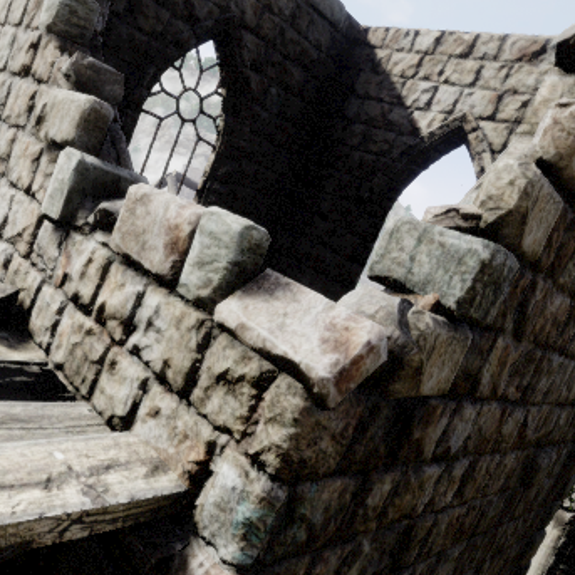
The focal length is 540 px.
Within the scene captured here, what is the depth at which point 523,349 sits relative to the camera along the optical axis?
360cm

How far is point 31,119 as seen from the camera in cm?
408

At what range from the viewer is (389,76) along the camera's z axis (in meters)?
8.85

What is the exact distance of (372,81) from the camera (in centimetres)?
904

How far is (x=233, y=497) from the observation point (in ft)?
7.19

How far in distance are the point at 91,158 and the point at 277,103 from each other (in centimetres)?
579

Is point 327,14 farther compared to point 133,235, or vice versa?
point 327,14

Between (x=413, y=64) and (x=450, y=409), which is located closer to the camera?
(x=450, y=409)

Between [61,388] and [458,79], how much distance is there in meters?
7.29

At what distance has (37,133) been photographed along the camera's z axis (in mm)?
3782

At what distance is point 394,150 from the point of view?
8.56m

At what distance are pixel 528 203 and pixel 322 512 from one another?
5.59ft

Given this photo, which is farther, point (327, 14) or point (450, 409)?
point (327, 14)

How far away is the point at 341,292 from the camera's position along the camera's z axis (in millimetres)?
8822

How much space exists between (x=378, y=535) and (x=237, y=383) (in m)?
1.43

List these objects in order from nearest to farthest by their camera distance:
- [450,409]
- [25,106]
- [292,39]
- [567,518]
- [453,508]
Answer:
1. [450,409]
2. [453,508]
3. [25,106]
4. [292,39]
5. [567,518]

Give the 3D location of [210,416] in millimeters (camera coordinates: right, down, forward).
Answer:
(-345, 570, 2348)

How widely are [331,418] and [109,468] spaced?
984mm

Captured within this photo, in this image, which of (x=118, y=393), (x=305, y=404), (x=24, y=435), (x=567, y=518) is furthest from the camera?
(x=567, y=518)

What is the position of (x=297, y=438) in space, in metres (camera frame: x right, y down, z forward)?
(0.03, 0.59, 2.11)

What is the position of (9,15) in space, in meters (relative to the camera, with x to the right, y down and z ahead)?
(-2.57, -2.51, 4.76)

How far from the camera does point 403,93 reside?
864 cm

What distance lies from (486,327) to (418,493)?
1.07 metres
